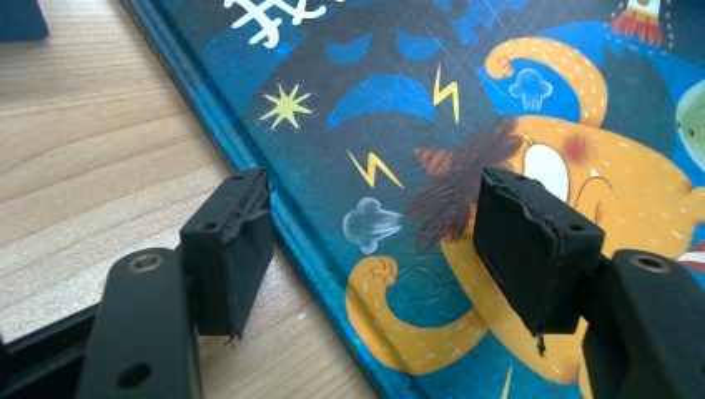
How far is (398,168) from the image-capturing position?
4.32 inches

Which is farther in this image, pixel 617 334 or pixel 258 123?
pixel 258 123

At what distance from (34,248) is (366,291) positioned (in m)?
0.084

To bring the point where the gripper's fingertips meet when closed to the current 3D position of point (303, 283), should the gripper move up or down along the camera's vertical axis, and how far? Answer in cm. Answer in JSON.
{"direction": "down", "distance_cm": 2.9}

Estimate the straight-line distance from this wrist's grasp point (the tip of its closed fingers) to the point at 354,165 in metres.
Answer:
0.007

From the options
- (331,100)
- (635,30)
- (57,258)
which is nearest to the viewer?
(57,258)

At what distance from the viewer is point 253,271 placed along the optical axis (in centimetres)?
8.1

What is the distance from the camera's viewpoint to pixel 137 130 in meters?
0.114

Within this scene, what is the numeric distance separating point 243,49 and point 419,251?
0.282 ft

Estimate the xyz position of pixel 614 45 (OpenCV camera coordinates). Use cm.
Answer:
(10.4, -6.1, 14.3)

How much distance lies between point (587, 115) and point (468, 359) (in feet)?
0.323

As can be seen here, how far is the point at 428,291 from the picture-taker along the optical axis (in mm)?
100

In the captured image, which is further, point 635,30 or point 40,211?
point 635,30

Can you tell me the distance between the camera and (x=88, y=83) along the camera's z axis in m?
0.116

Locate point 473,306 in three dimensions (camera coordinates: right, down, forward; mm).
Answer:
(33, 30, 100)

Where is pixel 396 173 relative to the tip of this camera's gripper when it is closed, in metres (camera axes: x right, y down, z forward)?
(0.009, -0.003, 0.001)

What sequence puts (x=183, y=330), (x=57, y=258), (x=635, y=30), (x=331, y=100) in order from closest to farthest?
(x=183, y=330), (x=57, y=258), (x=331, y=100), (x=635, y=30)

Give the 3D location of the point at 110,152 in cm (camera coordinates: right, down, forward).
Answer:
(-7.2, -1.4, 10.7)

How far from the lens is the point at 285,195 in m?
0.103

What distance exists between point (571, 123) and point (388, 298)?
0.092 m

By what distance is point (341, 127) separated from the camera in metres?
0.112

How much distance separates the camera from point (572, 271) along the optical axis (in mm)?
69

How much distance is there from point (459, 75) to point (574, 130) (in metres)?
0.046

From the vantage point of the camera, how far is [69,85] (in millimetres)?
113

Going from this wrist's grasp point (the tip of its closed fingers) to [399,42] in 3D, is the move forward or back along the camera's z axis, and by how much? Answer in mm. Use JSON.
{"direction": "forward", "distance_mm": 19}

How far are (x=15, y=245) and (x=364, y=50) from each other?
0.113 m

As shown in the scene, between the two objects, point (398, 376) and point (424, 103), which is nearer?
point (398, 376)
